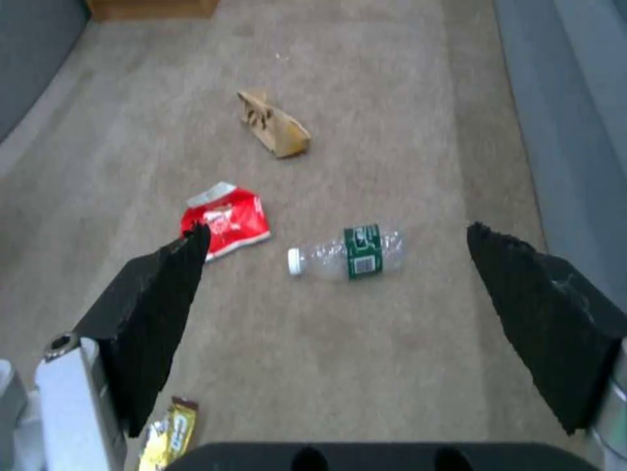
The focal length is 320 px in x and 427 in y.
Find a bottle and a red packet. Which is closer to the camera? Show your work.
Bottle: pixel (369, 250), depth: about 47.5 cm
Red packet: pixel (232, 211), depth: about 55.4 cm
Comparison: 47.5 < 55.4
Answer: bottle
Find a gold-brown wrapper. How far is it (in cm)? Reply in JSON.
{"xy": [168, 436], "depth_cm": 42.1}
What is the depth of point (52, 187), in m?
0.689
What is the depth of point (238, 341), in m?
0.486
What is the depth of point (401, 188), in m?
0.587
